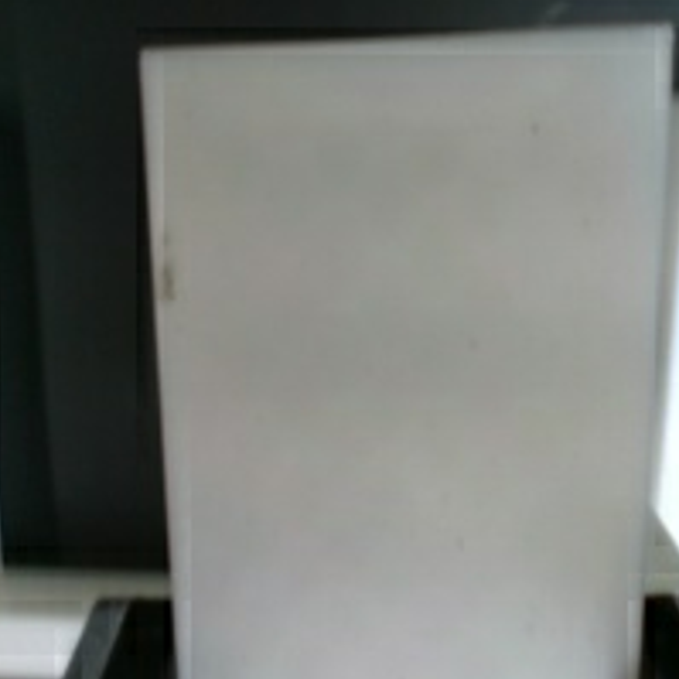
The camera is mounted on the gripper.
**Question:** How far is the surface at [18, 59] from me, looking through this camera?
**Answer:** 0.272 m

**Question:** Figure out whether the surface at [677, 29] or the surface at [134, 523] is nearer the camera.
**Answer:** the surface at [677, 29]

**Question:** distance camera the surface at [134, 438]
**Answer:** 0.298 m

